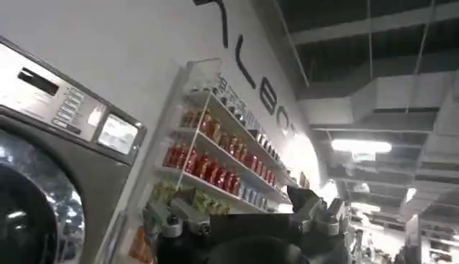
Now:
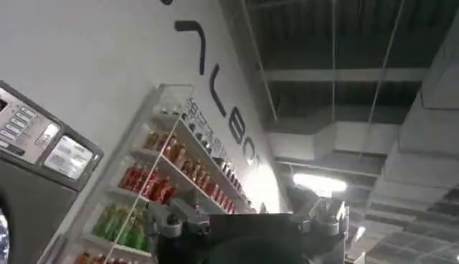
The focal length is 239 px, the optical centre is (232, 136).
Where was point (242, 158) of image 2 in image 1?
[277, 128]
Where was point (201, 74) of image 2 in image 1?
[226, 47]
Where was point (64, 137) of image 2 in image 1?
[110, 115]
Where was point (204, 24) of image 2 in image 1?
out of view
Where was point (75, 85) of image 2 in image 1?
[110, 73]
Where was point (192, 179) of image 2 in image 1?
[230, 153]
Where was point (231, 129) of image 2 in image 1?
[262, 100]
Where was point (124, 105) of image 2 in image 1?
[157, 88]
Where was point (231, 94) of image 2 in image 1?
[258, 64]
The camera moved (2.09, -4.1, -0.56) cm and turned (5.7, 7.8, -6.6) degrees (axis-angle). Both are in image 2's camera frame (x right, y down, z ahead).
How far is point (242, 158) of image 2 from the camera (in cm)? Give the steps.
In image 1: (277, 128)
Lens distortion: small
With the camera's turn undone = (277, 128) rotated by (-5.7, -7.8, 6.6) degrees = (243, 155)
Parallax in y = 155 − 158 = -3 px, too small to triangulate
Depth by eye ≈ 429.8 cm
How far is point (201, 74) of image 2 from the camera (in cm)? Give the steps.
In image 1: (226, 47)
Lens distortion: small
With the camera's turn undone = (226, 47) rotated by (-5.7, -7.8, 6.6) degrees = (203, 71)
Parallax in y = 71 − 74 = -3 px, too small to triangulate
Depth by eye ≈ 287.6 cm
